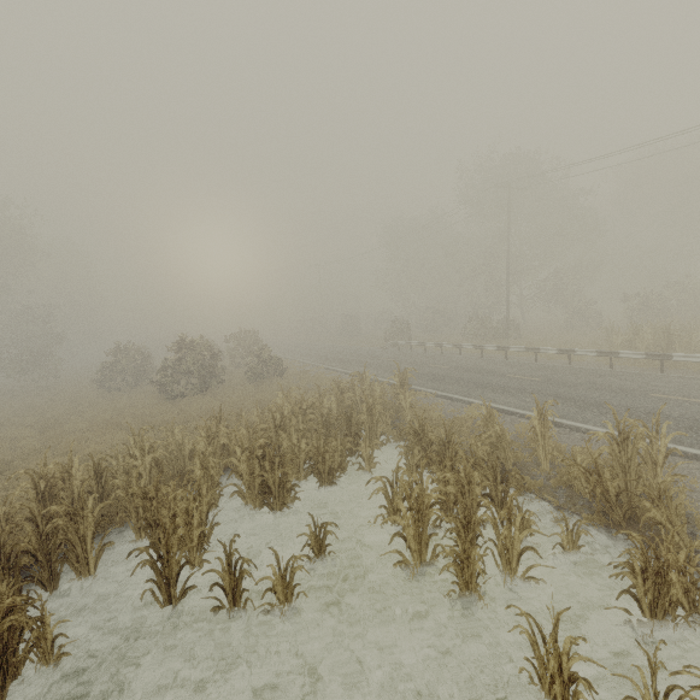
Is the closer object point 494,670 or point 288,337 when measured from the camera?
point 494,670

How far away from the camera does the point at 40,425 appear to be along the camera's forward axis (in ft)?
61.4

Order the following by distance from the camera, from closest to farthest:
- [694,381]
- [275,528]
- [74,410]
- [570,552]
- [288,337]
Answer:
[570,552] < [275,528] < [694,381] < [74,410] < [288,337]

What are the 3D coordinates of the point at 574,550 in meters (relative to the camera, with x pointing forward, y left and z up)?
(6.40, -3.74, -3.34)

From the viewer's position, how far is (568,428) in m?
11.0

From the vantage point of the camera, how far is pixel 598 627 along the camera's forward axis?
5572mm

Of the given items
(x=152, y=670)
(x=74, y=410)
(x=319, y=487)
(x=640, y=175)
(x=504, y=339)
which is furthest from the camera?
(x=640, y=175)

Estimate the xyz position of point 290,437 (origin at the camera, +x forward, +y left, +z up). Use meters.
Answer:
(10.38, 1.57, -2.36)

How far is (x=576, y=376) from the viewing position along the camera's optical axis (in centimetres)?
1595

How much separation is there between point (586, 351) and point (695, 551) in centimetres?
1403

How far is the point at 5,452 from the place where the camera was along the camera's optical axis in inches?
578

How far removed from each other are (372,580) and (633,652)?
389 centimetres

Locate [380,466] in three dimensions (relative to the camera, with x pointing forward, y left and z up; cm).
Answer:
(1141, -90, -345)

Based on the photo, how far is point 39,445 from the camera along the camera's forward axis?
51.7ft

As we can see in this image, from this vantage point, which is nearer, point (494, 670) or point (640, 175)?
point (494, 670)

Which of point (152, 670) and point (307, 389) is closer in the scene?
point (152, 670)

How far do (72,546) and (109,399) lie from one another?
69.6 ft

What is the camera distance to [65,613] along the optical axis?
668 cm
